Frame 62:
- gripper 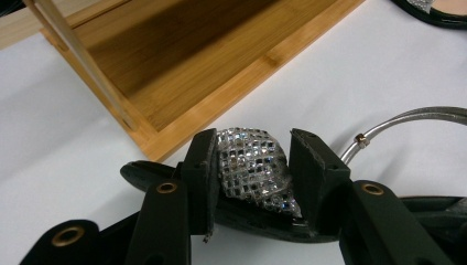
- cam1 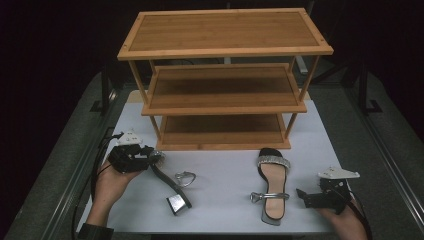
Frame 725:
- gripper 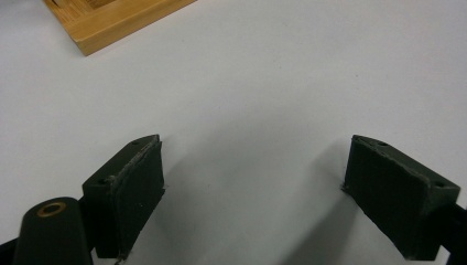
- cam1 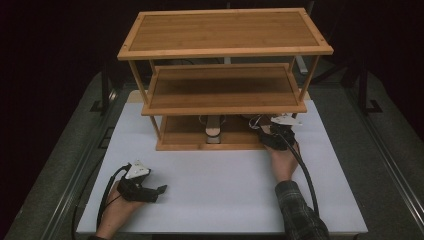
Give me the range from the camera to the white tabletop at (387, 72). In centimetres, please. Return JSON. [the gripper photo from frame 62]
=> {"value_cm": 25.2}
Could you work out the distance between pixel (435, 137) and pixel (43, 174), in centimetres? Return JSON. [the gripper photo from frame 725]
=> {"value_cm": 18.8}
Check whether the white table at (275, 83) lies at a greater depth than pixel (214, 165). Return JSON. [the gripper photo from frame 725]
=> {"value": true}
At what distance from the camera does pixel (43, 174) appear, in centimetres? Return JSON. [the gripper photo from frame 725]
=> {"value_cm": 10.8}
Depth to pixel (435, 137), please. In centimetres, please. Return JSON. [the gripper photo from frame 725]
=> {"value_cm": 11.8}
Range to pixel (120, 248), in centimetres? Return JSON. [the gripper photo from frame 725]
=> {"value_cm": 6.4}
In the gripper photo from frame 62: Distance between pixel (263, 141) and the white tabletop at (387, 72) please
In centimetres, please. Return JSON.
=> {"value_cm": 21.3}
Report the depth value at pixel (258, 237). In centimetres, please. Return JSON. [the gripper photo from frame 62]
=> {"value_cm": 17.9}
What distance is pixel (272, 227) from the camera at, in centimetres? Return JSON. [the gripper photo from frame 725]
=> {"value_cm": 9.9}
